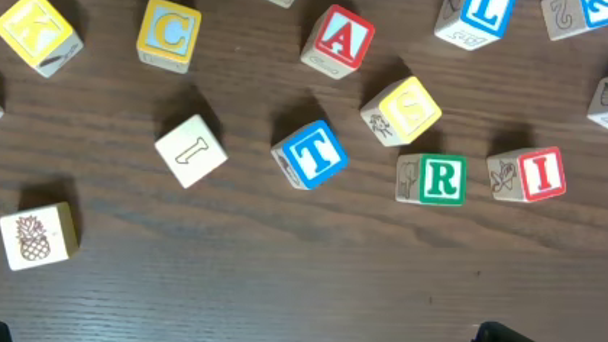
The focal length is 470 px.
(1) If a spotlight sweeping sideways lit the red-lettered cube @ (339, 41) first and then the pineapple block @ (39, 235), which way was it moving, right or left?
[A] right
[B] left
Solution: [B]
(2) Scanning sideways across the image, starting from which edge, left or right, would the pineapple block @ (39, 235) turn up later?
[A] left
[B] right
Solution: [B]
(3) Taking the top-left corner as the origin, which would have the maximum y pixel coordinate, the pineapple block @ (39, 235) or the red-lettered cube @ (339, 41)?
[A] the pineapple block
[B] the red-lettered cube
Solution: [A]
